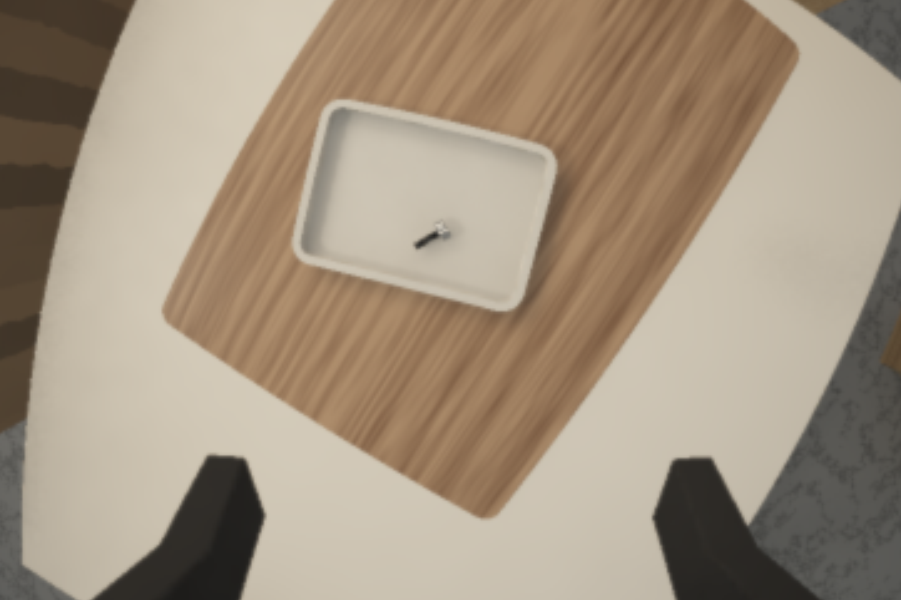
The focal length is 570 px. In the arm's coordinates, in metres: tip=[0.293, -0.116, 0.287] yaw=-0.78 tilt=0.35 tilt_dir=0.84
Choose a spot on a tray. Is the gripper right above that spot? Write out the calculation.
Tray: pixel (419, 185)
Going straight down, the gripper lands at: (467, 295)
Gap right in the image ≈ -0.034 m
Gap up in the image ≈ 0.076 m
Image right, in the arm's axes = (cos(yaw), sin(yaw)) = (cos(-0.78), sin(-0.78)) = (0.711, -0.703)
Image up, in the arm's axes = (-sin(yaw), cos(yaw)) = (0.703, 0.711)
Move = gap right × image right + gap up × image up = -0.034 × (0.711, -0.703) + 0.076 × (0.703, 0.711) = (0.029, 0.078) m
Goal = tip + move = (0.293, -0.116) + (0.029, 0.078) = (0.322, -0.038) m
Length of the move = √(0.029² + 0.078²) = 0.083 m
Lined up (within 0.02 m)? 0.083 ≥ 0.02, so no
